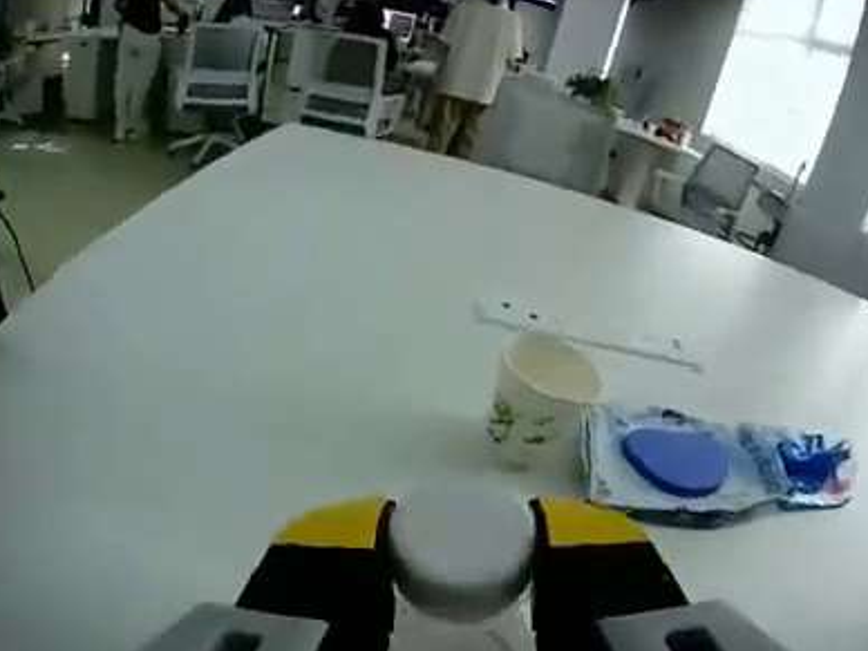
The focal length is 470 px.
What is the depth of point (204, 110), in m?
2.387
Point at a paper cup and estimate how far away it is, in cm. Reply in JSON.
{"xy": [549, 374], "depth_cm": 33.5}
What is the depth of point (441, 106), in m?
2.577
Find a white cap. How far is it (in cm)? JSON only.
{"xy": [459, 542], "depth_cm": 9.0}
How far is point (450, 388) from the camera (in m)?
0.392
